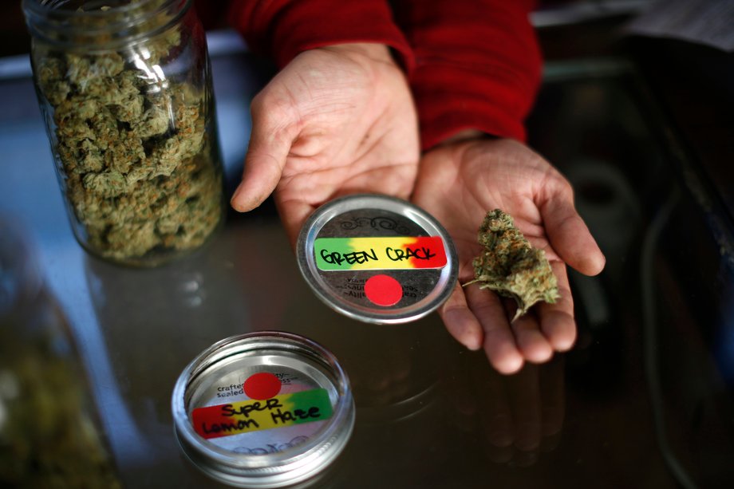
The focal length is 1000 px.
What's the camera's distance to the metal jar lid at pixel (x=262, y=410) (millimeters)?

About 483 millimeters.

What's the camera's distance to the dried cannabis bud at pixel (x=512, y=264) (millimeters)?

About 507 millimeters.

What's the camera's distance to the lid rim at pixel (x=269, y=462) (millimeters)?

About 458 millimeters.

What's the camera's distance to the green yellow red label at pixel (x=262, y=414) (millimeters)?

About 481 millimeters.

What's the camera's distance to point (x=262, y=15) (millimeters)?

About 619 millimeters.

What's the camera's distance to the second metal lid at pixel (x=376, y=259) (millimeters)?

About 539 millimeters.

